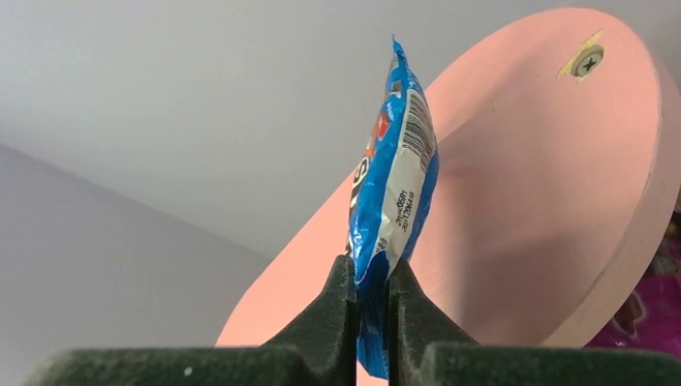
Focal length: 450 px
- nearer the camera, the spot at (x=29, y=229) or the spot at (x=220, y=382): spot at (x=220, y=382)
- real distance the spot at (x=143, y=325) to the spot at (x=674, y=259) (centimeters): 70.0
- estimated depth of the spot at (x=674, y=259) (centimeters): 19.5
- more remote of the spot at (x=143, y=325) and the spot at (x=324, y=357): spot at (x=143, y=325)
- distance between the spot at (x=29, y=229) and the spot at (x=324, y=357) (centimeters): 75.0
